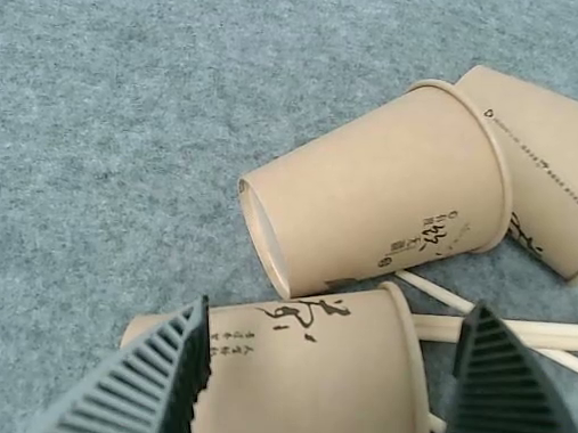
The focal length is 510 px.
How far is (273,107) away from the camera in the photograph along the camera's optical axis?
26.2 cm

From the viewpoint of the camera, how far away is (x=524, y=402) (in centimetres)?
8.9

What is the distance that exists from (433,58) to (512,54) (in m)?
0.05

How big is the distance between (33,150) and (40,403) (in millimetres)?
112

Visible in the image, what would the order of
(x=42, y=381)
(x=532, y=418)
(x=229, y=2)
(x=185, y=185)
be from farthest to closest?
1. (x=229, y=2)
2. (x=185, y=185)
3. (x=42, y=381)
4. (x=532, y=418)

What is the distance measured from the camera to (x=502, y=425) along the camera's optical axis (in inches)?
3.36

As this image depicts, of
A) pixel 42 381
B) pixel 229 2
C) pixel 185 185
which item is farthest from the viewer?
pixel 229 2

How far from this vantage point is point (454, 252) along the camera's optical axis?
200 mm

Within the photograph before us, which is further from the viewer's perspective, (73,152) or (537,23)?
(537,23)

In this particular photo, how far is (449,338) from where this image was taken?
208 millimetres

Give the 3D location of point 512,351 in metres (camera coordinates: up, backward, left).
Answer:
(-0.027, -0.104, -0.044)

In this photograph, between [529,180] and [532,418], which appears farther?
[529,180]

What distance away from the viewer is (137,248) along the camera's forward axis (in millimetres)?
212

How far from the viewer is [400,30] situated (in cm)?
30.5

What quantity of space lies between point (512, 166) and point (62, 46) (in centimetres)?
22.3

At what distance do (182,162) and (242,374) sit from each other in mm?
126

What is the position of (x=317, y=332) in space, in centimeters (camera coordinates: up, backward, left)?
(-3.2, -14.3, -0.8)

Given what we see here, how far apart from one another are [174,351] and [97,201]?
0.14 m

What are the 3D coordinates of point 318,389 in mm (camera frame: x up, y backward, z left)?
(-45, -135, -8)

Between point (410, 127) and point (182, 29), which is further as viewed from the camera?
point (182, 29)

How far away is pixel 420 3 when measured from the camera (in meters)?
0.32

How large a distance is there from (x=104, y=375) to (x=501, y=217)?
14.8cm

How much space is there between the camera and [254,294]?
0.21 metres
